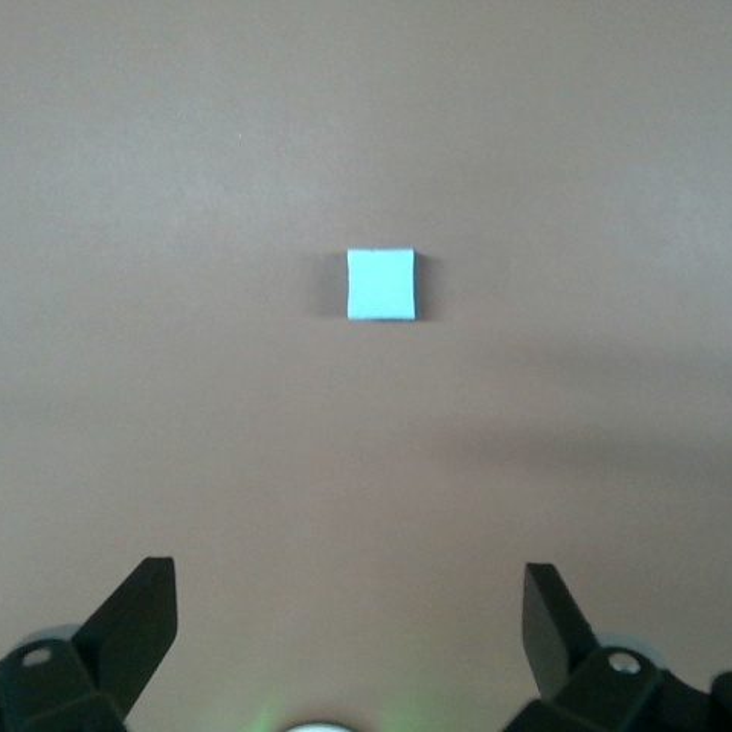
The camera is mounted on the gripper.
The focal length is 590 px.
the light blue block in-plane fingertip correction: right by 0.3 cm; up by 11.8 cm
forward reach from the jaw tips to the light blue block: 37.5 cm
